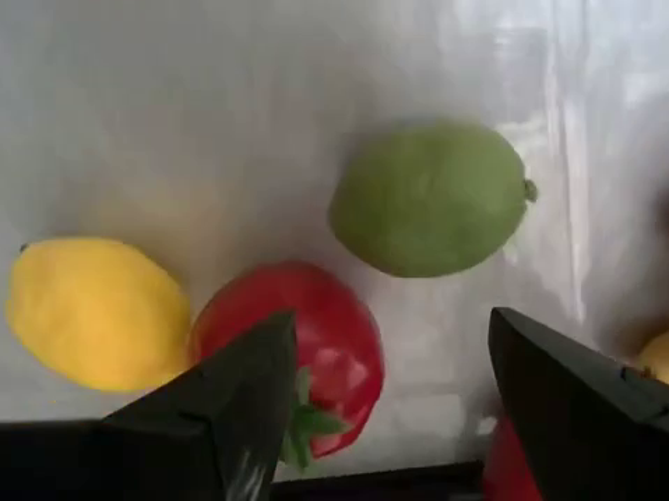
1. If this photo were flipped upside down, would the red pepper near (x=338, y=388) appear below the yellow fruit near (x=97, y=307)?
no
2. If this photo were flipped top to bottom, would the red pepper near (x=338, y=388) appear to the right or left of the yellow fruit near (x=97, y=307)?
right
3. From the wrist camera's view, if the gripper slides right, is it moving toward or away from the yellow fruit near (x=97, y=307)?
away from
